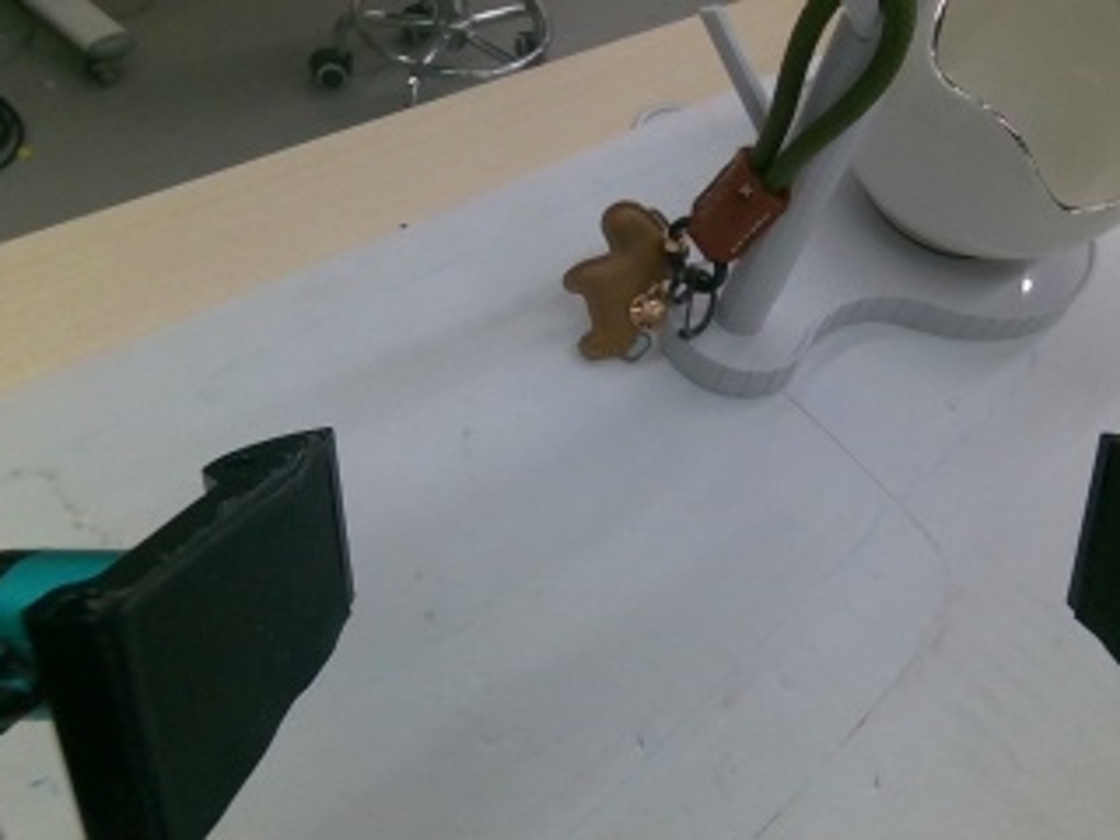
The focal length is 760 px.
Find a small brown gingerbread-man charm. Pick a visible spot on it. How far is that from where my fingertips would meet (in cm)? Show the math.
Where the fingertips would meet: at (698, 469), depth ≈ 11.4 cm
Small brown gingerbread-man charm: at (624, 285), depth ≈ 27.3 cm
Ahead = object depth - fingertip depth = 27.3 - 11.4 = 15.9 cm
Right of the fingertips ≈ -1.3 cm
Down from the fingertips ≈ -5.6 cm
Distance = sqrt(ahead^2 + right^2 + down^2) = sqrt(15.9^2 + (-1.3)^2 + (-5.6)^2) = 16.9 cm
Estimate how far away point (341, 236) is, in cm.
31.3
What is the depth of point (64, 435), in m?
0.228
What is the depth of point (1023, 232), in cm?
29.2
